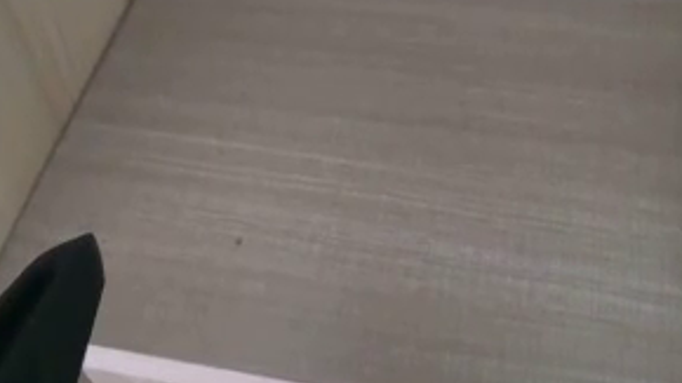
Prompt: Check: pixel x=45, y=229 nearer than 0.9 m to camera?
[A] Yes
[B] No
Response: A

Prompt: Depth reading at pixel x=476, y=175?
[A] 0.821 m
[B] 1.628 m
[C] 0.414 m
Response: C

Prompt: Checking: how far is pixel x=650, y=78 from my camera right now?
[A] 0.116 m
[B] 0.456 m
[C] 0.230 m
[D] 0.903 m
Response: B

